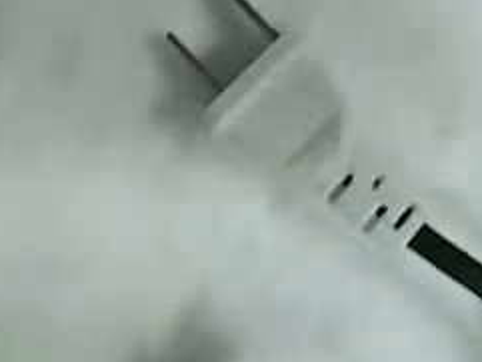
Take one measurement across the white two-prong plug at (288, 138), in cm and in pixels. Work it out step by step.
Real span ≈ 1.9 cm
Edges: (261, 167), (334, 91)
Span in pixels = √((334 − 261)² + (167 − 91)²) = 105 px
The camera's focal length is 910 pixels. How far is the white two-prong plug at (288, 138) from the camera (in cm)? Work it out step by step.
Distance = focal length × real span / span in pixels = 910 × 1.9 / 105 = 16.5 cm
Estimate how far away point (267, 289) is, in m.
0.168
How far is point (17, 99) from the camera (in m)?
0.156
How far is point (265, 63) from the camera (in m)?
0.154
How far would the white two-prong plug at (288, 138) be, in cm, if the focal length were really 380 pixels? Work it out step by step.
Distance = focal length × real span / span in pixels = 380 × 1.9 / 105 = 6.9 cm
